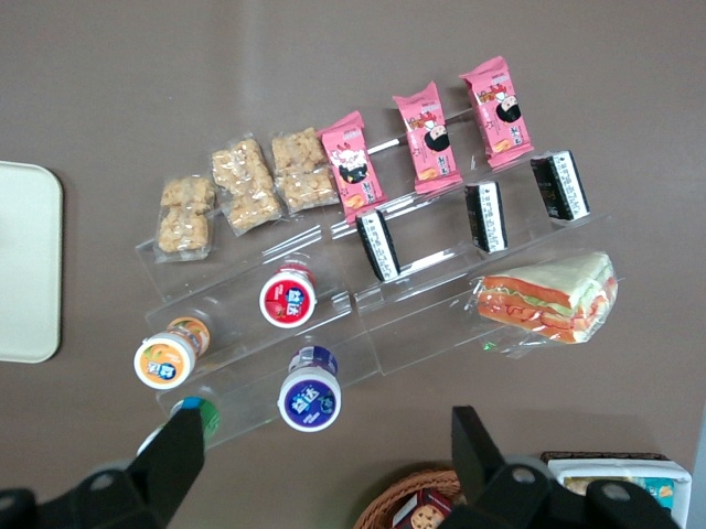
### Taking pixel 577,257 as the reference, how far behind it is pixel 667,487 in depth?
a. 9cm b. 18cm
b. 18cm

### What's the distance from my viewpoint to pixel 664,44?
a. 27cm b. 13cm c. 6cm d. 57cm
d. 57cm

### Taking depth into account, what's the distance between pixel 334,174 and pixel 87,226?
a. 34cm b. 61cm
a. 34cm

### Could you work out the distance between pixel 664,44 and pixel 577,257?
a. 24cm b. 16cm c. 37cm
c. 37cm

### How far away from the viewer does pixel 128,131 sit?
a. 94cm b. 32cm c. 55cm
c. 55cm

